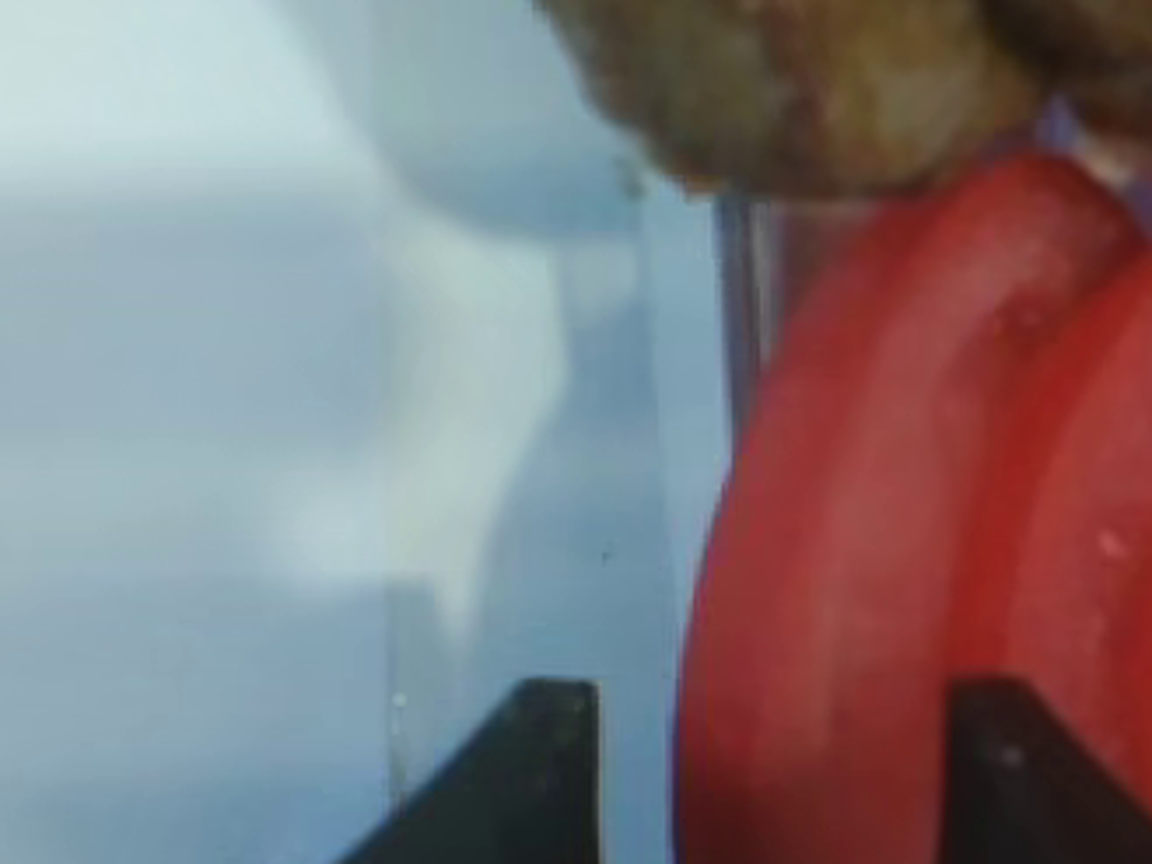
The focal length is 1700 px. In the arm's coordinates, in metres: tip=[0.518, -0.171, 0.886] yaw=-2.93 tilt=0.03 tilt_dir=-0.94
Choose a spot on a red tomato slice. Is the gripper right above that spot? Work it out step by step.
Red tomato slice: pixel (821, 613)
Spot straight below the gripper: (774, 807)
Offset right in the image ≈ 0.003 m
Offset up in the image ≈ 0.018 m
Image right, in the arm's axes = (cos(yaw), sin(yaw)) = (cos(-2.93), sin(-2.93)) = (-0.978, -0.210)
Image up, in the arm's axes = (-sin(yaw), cos(yaw)) = (0.210, -0.978)
Move = offset right × image right + offset up × image up = 0.003 × (-0.978, -0.210) + 0.018 × (0.210, -0.978) = (0.001, -0.018) m
Target = tip + move = (0.518, -0.171) + (0.001, -0.018) = (0.519, -0.189) m
Length of the move = √(0.001² + (-0.018)²) = 0.018 m
Lined up (within 0.02 m)? 0.018 < 0.02, so yes
